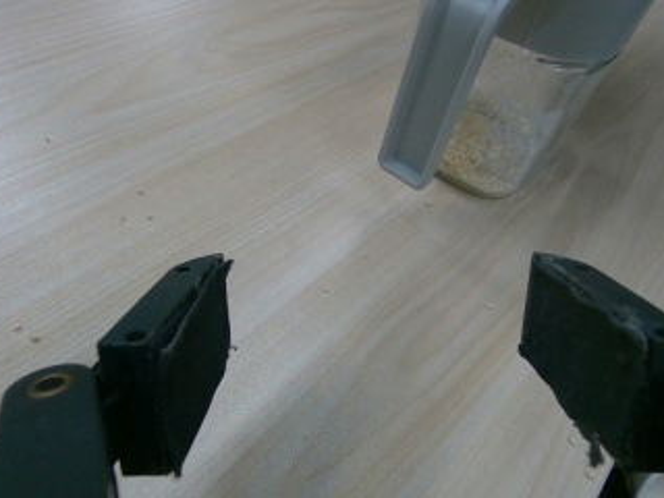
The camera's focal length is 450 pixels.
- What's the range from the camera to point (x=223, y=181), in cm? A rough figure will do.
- 19 cm.
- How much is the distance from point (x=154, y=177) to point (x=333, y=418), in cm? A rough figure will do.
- 12 cm.
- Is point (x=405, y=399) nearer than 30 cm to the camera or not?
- Yes.
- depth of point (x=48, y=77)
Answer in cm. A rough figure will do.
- 21 cm.
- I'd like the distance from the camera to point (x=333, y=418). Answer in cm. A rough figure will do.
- 13 cm.
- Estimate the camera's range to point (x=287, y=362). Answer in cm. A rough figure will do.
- 14 cm.
